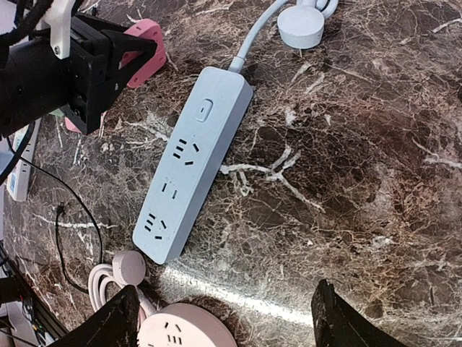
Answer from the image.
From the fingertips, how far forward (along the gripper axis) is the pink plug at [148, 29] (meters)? 0.166
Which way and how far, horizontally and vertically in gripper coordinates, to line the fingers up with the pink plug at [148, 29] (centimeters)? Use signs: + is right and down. (-7.0, -12.3)
